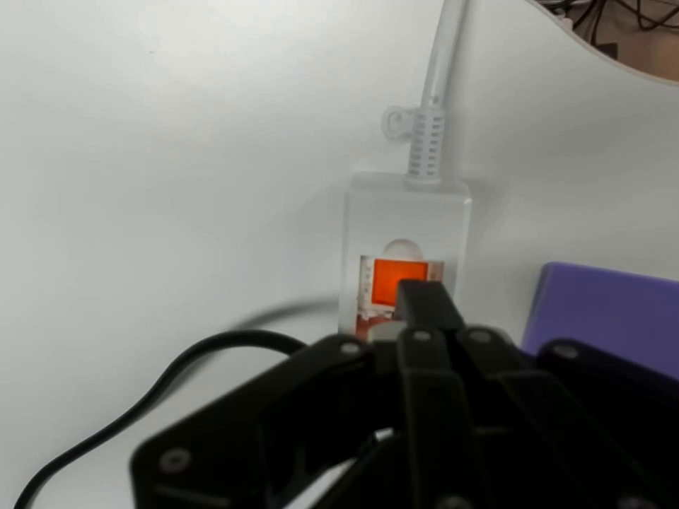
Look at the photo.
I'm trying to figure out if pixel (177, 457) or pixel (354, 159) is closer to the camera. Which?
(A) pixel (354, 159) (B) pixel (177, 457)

(B)

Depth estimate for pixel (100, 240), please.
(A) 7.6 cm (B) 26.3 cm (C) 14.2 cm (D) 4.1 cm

(B)

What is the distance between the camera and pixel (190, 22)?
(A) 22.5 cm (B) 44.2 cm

(A)

